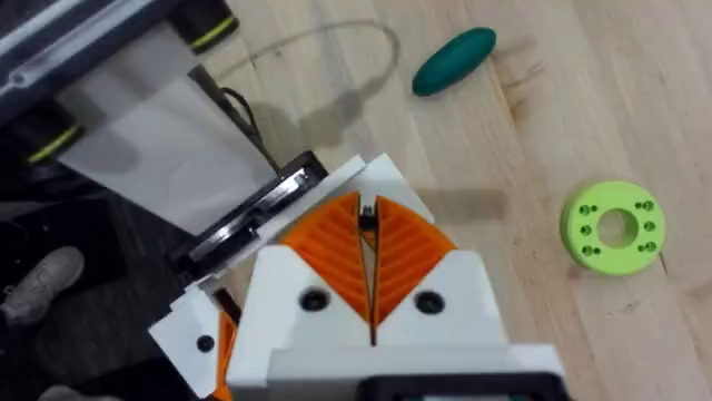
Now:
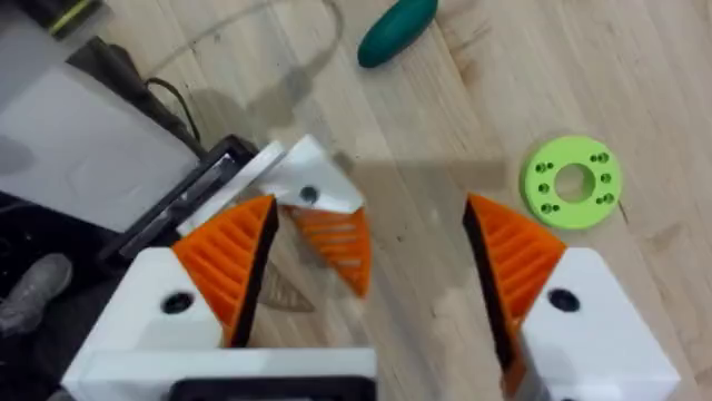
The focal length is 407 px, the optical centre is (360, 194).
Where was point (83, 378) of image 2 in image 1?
[269, 375]
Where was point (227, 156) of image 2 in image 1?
[301, 170]
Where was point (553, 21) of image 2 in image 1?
[605, 68]
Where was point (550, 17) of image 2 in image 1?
[602, 64]
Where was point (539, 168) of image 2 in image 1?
[582, 210]
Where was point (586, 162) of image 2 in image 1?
[631, 208]
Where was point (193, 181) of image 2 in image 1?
[269, 190]
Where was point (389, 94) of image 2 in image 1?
[439, 123]
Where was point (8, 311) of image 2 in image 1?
[16, 300]
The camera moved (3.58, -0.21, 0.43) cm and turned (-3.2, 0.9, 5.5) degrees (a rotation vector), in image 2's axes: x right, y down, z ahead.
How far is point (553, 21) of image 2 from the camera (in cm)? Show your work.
In image 1: (605, 68)
Lens distortion: small
Without the rotation = (605, 68) rotated by (3.2, -0.9, -5.5) degrees = (587, 21)
Parallax in x = 587 - 553 = 34 px
Pixels from centre = 587 - 360 = 227 px
Depth = (focal length * move right - pixels from centre * move ahead) / parallax = (407 * 3.58 - 227 * 0.43) / 34 = (1457.06 - 97.61) / 34 = 1359.45 / 34 = 40.0 cm
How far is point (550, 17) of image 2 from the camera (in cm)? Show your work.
In image 1: (602, 64)
Lens distortion: small
Without the rotation = (602, 64) rotated by (3.2, -0.9, -5.5) degrees = (584, 17)
Parallax in x = 584 - 550 = 34 px
Pixels from centre = 584 - 360 = 224 px
Depth = (focal length * move right - pixels from centre * move ahead) / parallax = (407 * 3.58 - 224 * 0.43) / 34 = (1457.06 - 96.32) / 34 = 1360.74 / 34 = 40.0 cm
